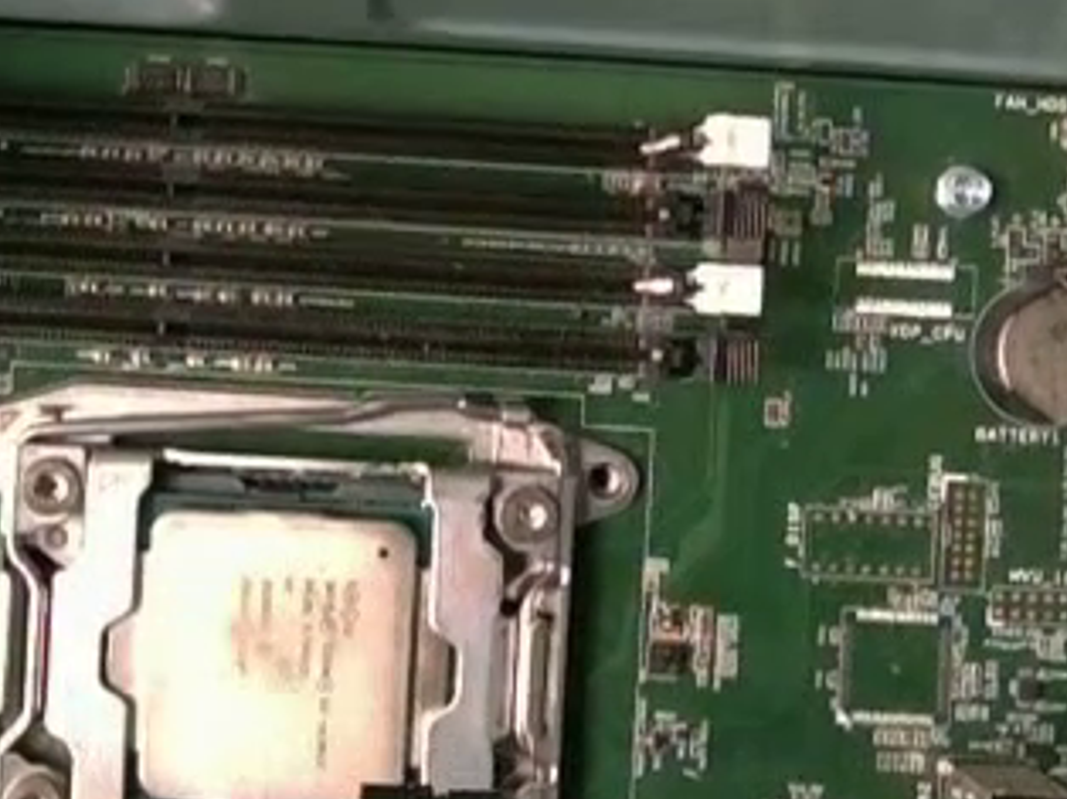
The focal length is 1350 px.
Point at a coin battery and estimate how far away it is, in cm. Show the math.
Pixel: (1044, 348)
Edges: (1056, 283), (1056, 426)
Size in pixels = 426 − 283 = 143 px
Real size ≈ 2.1 cm
Distance from the camera = focal length × real size ÷ size in pixels = 1350 × 2.1 ÷ 143 = 19.8 cm
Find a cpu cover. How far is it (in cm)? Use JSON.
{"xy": [103, 617], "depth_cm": 19.4}
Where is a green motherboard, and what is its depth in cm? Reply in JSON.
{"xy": [885, 569], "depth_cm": 20.2}
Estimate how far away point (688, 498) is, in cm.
20.2
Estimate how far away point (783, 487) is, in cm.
20.2
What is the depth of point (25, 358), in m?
0.203
